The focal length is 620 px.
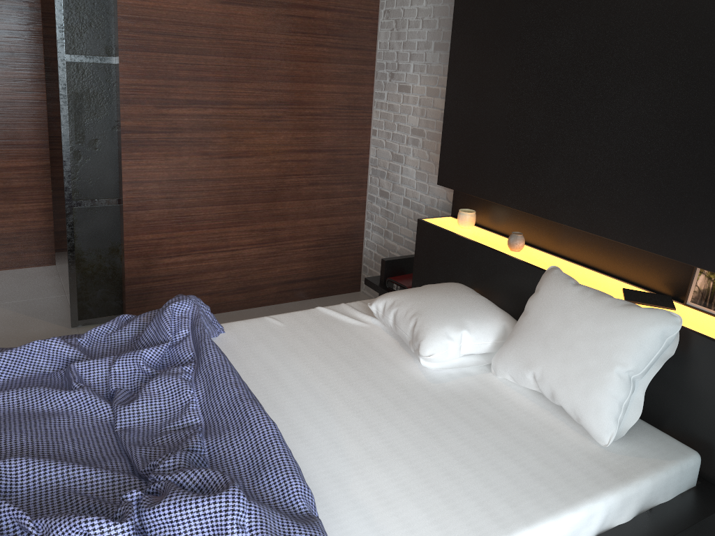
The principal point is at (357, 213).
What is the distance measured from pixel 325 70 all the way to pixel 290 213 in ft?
2.91

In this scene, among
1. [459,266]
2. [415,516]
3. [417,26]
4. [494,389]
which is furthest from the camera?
[417,26]

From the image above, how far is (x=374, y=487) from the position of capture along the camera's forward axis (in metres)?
1.60

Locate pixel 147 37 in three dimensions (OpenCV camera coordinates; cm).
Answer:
(-106, -89, 312)

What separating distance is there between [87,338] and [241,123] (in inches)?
66.8

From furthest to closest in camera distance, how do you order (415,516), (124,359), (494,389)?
(494,389) > (124,359) > (415,516)

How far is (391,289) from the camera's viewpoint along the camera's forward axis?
11.0 feet

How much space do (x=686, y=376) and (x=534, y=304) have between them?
1.67ft

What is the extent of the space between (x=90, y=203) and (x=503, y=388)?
2.31 m

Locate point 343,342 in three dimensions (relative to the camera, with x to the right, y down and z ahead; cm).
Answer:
(-5, 51, 242)

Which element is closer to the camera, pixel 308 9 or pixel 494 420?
pixel 494 420

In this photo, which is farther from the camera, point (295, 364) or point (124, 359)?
point (295, 364)

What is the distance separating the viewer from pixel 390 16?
3.66m

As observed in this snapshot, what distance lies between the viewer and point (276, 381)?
2095mm

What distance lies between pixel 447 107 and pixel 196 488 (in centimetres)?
215

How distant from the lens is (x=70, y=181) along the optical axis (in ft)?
10.4

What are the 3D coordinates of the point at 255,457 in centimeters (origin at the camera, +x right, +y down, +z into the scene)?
(-25, 59, 149)

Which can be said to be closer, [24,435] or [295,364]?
[24,435]

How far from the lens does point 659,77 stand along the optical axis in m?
2.04

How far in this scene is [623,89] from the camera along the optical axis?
2.16 meters

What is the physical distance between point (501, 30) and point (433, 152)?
0.90m

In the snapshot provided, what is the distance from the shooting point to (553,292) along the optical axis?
2.14 metres

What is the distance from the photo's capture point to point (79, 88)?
310 cm
